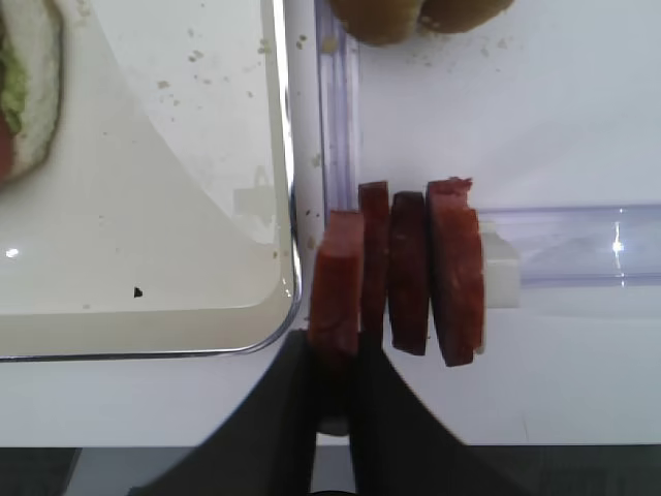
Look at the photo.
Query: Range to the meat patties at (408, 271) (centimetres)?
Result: 16.0 cm
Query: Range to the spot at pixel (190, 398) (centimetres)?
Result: 23.6 cm
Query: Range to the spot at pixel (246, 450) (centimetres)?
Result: 7.1 cm
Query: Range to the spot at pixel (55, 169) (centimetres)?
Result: 21.0 cm
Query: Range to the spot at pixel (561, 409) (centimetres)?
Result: 23.2 cm
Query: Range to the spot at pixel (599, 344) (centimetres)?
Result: 22.3 cm
